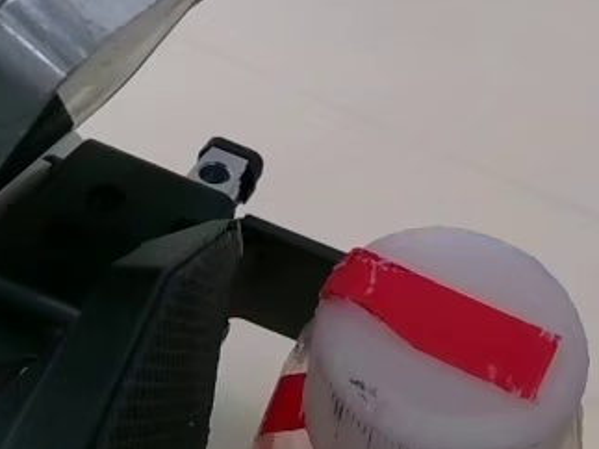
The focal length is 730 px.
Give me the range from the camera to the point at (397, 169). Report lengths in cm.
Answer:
It's 35.8 centimeters away.
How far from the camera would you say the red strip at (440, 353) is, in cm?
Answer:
I'd estimate 9.7 centimeters.
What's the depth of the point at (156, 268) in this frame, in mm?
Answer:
78 millimeters, roughly.
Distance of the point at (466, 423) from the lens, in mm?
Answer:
Looks like 91 millimeters.
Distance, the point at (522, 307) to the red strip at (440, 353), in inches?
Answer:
Around 0.6 inches.
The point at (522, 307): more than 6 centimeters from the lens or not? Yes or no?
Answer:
Yes.
